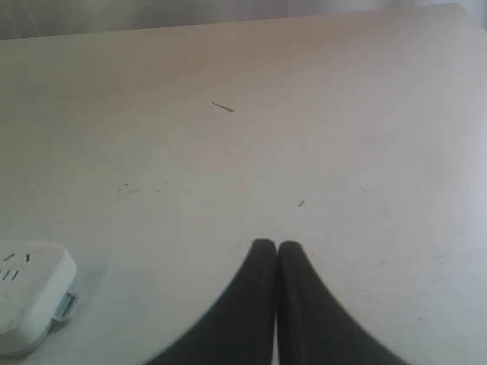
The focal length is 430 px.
> To center the gripper's aim on the power strip at (30,293), which vertical direction in the camera picture?
[1] down
[2] up
1
> How much farther forward along the gripper's axis is the power strip at (30,293) than the fingertips?
[1] 0.104 m
[2] 0.056 m
[3] 0.030 m
1
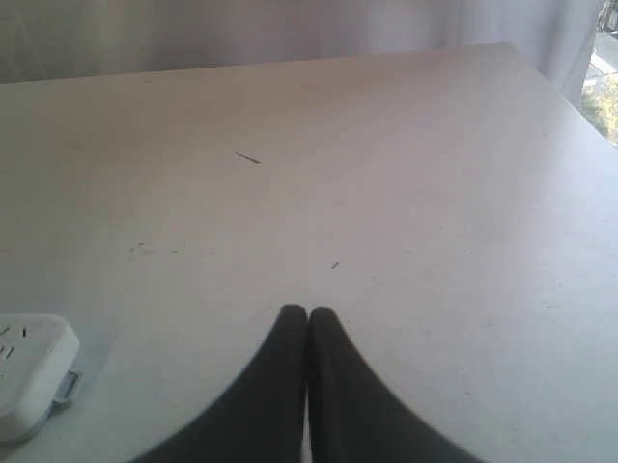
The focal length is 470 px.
> How much farther forward along the gripper's axis is the small dark scratch at (251,159) than the fingertips?
[1] 0.240 m
[2] 0.166 m
[3] 0.347 m
3
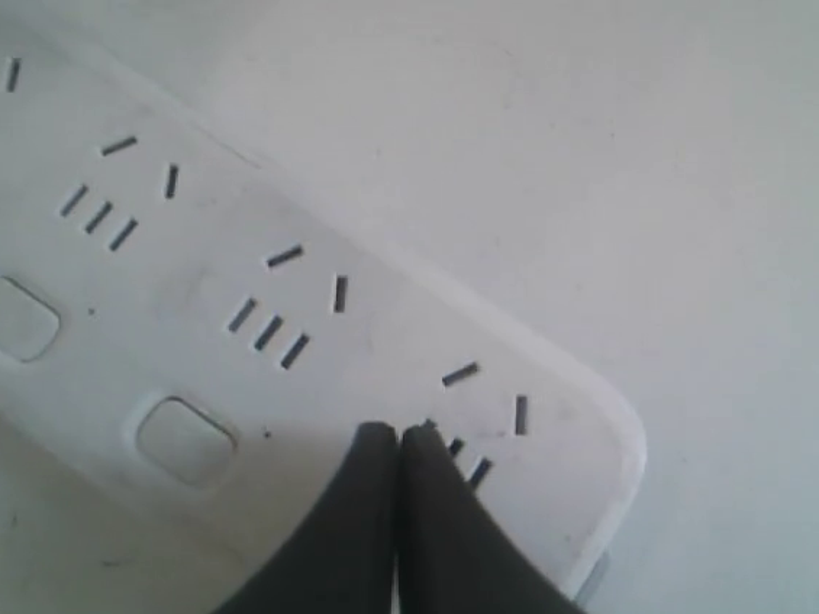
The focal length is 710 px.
> How much farther forward along the gripper's axis is the visible switches at (184,439) than the fingertips?
[1] 0.015 m
[2] 0.032 m
[3] 0.070 m
2
